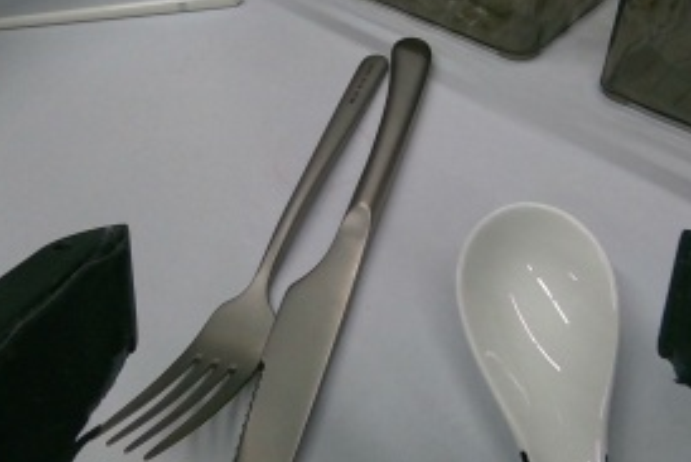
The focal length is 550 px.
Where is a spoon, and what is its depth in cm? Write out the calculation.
Position in the image: (538, 299)
Edges: (475, 354), (614, 354)
Apparent span = 614 - 475 = 139 px
True span: about 3.4 cm
Distance = focal length * true span / apparent span = 550 * 3.4 / 139 = 13.5 cm
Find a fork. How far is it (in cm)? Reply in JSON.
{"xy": [215, 367], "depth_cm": 16.0}
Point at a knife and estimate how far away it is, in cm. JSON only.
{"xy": [316, 299], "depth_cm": 17.1}
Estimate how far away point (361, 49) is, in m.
0.26
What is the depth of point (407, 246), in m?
0.18
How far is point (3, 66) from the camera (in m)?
0.30
